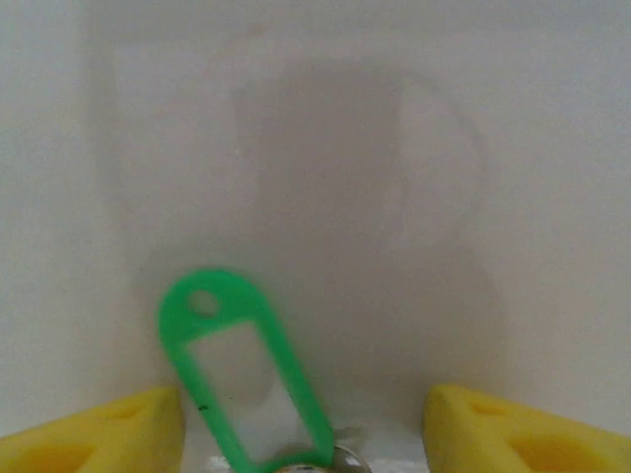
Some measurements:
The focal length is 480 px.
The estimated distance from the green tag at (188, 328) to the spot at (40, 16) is 6 cm.
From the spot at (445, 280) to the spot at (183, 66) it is 6 cm.
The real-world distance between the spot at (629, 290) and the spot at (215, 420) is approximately 8 cm.
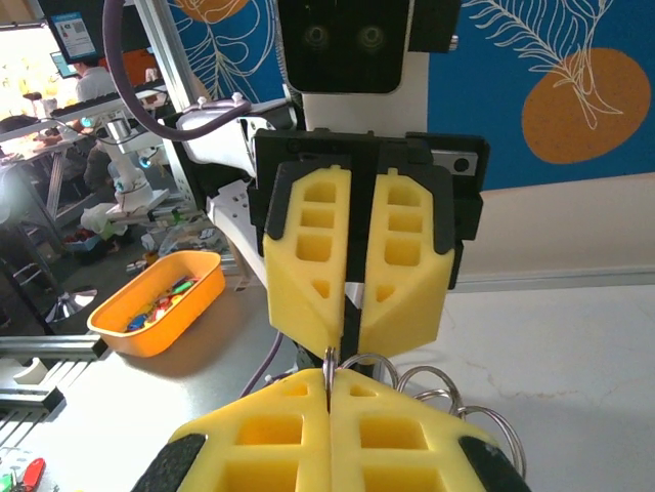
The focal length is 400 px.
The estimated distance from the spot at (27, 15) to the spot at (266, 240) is 535 cm.
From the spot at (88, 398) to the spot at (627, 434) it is 72 cm.
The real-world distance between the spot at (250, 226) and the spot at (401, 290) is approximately 39 cm.
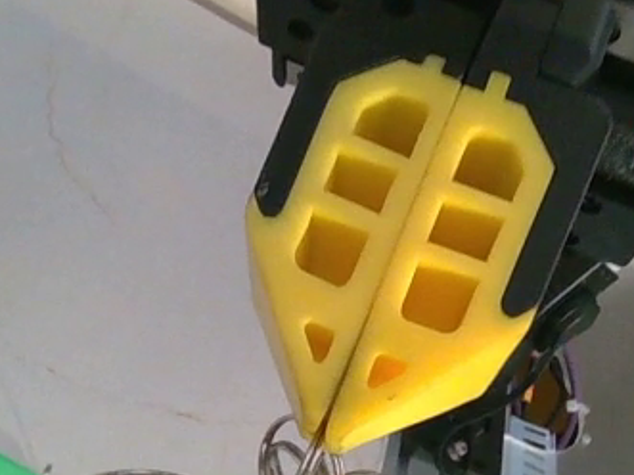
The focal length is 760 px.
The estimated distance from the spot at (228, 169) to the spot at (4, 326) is 22 cm.
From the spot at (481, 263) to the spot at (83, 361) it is 34 cm.
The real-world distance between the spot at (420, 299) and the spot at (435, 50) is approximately 4 cm.
